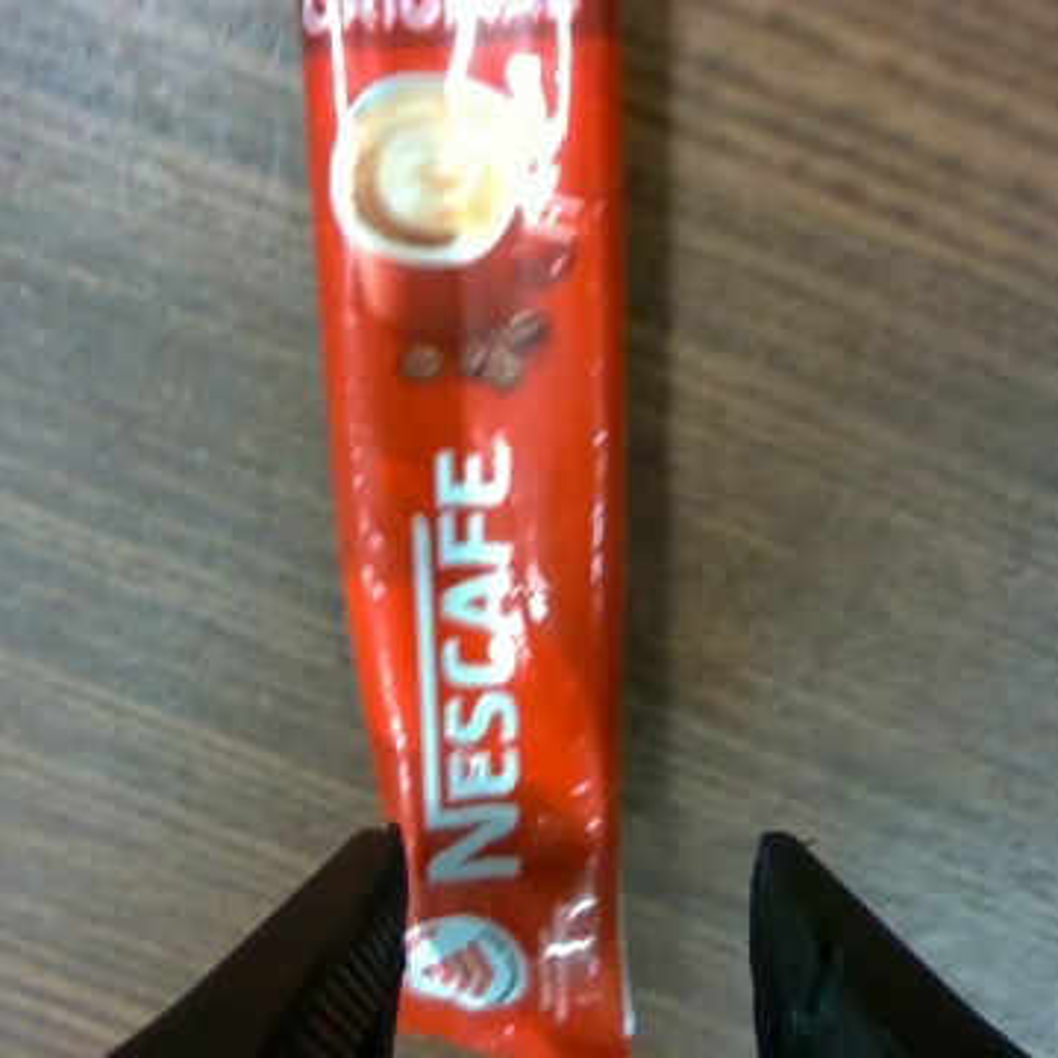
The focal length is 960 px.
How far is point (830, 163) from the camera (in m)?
0.092
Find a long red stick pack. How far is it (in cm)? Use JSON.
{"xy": [462, 86], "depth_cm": 8.1}
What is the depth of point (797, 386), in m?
0.098
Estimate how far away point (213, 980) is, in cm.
6.3
